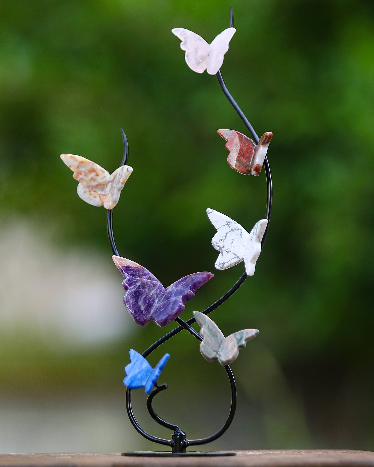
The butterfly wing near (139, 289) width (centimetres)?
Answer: approximately 2.1 centimetres
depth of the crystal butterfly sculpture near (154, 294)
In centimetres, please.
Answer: approximately 41.5 centimetres
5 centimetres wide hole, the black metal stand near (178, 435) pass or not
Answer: no
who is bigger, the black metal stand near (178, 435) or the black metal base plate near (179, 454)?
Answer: the black metal stand
